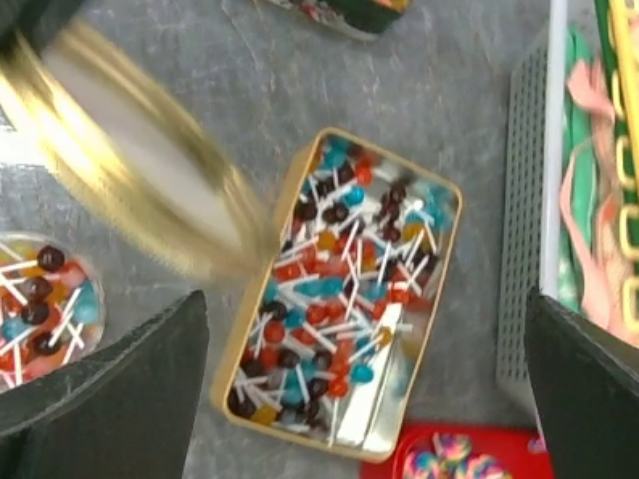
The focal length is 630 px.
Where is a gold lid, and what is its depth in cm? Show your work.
Location: (95, 127)
Edges: (17, 40), (249, 272)
Apparent size = √((249 − 17)² + (272 − 40)²) = 328 px
True size ≈ 7.1 cm
Distance = focal length × true size ÷ apparent size = 630 × 7.1 ÷ 328 = 13.6 cm
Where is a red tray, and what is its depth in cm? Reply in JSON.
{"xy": [522, 454], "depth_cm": 48.1}
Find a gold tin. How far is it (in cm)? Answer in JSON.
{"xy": [371, 413], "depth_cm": 43.5}
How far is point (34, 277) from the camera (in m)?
0.33
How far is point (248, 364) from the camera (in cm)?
39.1
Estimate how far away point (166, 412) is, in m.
0.12
